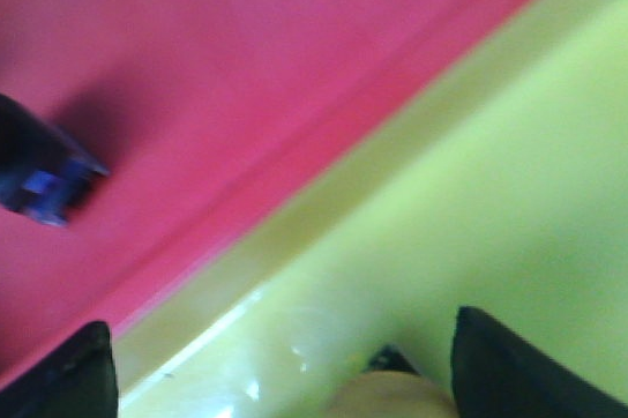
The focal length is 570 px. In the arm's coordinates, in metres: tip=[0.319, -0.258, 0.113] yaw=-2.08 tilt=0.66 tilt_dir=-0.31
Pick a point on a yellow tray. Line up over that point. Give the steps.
Yellow tray: at (498, 196)
Spot straight below the gripper: (332, 365)
Gap right in the picture ≈ 0.062 m
Gap up in the picture ≈ 0.057 m
Picture right, in the arm's axes = (cos(yaw), sin(yaw)) = (cos(-2.08), sin(-2.08)) = (-0.487, -0.873)
Picture up, in the arm's axes = (-sin(yaw), cos(yaw)) = (0.873, -0.487)
Move = gap right × picture right + gap up × picture up = 0.062 × (-0.487, -0.873) + 0.057 × (0.873, -0.487) = (0.020, -0.082) m
Goal = tip + move = (0.319, -0.258) + (0.020, -0.082) = (0.339, -0.340) m
Length of the move = √(0.020² + (-0.082)²) = 0.084 m
Lined up before moving (within 0.02 m)? 0.084 ≥ 0.02, so no
